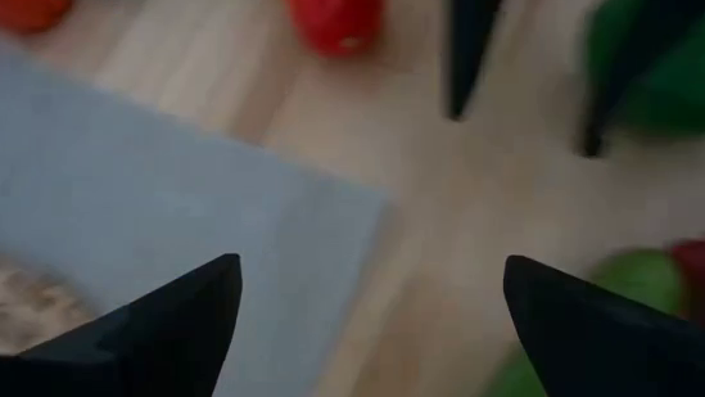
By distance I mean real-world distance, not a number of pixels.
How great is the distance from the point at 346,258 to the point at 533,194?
0.342 ft

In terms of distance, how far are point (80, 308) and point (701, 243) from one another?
0.309 meters

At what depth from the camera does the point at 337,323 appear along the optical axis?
21.3 cm

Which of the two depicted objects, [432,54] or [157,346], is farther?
[432,54]

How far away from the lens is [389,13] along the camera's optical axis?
26.9 centimetres

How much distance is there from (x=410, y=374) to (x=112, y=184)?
0.211 m

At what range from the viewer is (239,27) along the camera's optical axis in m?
0.283

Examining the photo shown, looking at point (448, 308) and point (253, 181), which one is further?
point (253, 181)

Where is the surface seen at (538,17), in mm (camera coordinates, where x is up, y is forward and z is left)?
(109, 252, -112)

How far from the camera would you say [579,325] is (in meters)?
0.079

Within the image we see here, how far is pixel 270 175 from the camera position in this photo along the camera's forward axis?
244mm

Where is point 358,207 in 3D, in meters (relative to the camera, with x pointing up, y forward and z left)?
(-0.005, 0.231, -0.003)

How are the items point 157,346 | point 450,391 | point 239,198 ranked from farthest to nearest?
point 239,198
point 450,391
point 157,346

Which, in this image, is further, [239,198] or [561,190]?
[239,198]

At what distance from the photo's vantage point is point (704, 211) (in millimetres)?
206

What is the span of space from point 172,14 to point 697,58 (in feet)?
1.007

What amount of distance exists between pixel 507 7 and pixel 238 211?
0.673 feet

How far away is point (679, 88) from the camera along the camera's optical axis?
0.589 feet

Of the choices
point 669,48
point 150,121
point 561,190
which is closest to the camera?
point 669,48

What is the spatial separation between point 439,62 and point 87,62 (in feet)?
0.810

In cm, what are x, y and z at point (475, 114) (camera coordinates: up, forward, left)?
(4.7, 23.9, -7.0)

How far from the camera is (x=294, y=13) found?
243mm

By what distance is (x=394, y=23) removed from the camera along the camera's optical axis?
0.266 m
